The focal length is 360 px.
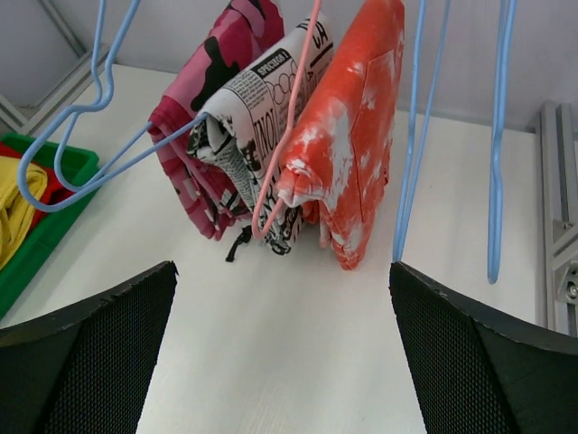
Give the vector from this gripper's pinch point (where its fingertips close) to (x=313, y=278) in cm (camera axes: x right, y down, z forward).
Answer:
(4.1, 6.7, 38.3)

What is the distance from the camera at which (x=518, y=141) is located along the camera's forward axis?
61.2cm

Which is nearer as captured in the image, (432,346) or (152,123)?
(432,346)

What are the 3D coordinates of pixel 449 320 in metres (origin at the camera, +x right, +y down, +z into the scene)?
(0.044, 0.028, 0.097)

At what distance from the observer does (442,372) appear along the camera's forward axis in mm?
100

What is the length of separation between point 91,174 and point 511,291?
28.11 inches

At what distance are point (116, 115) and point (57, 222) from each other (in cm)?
30.7

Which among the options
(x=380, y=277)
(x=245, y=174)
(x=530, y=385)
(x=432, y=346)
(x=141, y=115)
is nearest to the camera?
(x=530, y=385)

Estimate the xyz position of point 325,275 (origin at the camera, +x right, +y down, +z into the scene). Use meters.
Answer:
(0.055, 0.083, 0.532)

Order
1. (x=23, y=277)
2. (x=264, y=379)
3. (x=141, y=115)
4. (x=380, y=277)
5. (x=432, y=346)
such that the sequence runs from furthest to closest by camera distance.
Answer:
(x=141, y=115) > (x=23, y=277) > (x=380, y=277) > (x=264, y=379) > (x=432, y=346)

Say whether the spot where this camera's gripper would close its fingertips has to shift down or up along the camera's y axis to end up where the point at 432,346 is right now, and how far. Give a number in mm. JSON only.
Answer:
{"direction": "down", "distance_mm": 18}

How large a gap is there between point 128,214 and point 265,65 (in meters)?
0.428

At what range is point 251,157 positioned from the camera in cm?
33.4

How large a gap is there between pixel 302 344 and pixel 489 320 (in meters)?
0.424

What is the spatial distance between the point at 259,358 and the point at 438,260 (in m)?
0.293

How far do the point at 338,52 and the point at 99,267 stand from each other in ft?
1.665

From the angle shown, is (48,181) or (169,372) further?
(48,181)

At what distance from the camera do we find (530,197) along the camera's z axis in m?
0.552

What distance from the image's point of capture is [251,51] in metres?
0.414

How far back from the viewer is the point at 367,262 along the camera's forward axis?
1.751 ft

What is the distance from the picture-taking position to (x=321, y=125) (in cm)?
28.6

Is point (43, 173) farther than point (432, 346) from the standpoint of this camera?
Yes

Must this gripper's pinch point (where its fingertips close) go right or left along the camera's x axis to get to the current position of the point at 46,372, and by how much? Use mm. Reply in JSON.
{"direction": "left", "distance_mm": 45}

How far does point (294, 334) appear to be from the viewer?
492 mm

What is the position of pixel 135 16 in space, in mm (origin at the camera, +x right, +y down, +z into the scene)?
(-340, -451, 777)

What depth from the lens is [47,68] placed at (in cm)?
86.2

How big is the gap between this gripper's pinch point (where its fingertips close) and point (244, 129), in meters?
0.198
